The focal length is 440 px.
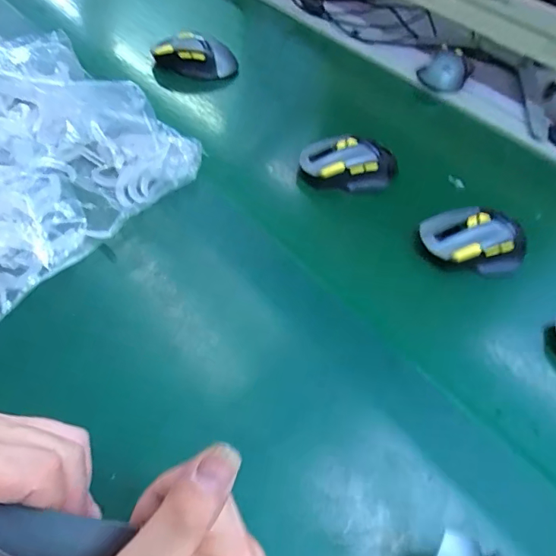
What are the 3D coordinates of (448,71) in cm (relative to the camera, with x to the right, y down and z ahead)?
(26.1, -31.6, 67.9)

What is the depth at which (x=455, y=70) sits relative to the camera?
2.233 feet

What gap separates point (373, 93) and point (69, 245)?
508 mm

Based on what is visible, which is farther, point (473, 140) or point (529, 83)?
point (529, 83)

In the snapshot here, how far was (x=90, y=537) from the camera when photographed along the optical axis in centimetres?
19.5

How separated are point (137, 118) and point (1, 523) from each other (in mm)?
369

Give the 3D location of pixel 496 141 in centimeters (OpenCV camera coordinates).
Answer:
(28.9, -18.0, 58.7)

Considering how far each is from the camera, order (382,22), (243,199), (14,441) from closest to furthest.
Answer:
1. (14,441)
2. (243,199)
3. (382,22)

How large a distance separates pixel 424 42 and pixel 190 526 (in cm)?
81.6

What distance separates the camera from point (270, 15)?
0.875m

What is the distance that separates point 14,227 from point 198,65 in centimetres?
37.7

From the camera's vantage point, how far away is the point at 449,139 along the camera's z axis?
0.604 metres

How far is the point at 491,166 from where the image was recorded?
0.586 meters

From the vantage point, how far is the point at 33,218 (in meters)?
0.400

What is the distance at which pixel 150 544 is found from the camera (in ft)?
0.572

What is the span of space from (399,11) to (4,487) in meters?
0.847

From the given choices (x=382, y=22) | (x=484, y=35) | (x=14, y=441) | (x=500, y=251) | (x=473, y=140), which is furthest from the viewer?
(x=382, y=22)

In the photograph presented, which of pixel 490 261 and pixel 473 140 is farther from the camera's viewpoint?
pixel 473 140

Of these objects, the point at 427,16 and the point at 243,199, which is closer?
the point at 243,199

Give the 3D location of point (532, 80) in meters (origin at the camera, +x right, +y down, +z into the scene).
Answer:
(0.425, -0.330, 0.742)

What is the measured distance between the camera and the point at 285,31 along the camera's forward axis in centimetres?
81.5

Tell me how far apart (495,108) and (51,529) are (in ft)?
2.222

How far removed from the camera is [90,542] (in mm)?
194
